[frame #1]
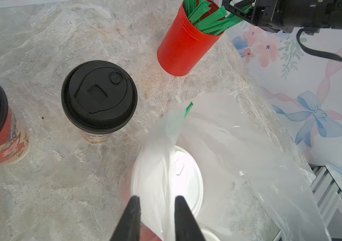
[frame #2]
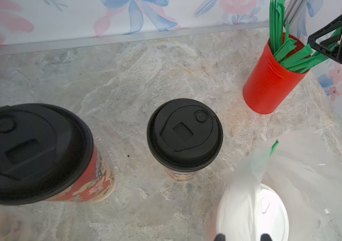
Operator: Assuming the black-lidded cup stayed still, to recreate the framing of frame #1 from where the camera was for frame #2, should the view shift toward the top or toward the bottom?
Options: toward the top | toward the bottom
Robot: toward the bottom
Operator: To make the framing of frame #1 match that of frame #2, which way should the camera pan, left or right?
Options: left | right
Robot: left
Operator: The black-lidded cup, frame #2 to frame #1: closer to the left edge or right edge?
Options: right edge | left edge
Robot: left edge
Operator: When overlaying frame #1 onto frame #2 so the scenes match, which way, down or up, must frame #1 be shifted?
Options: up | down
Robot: down
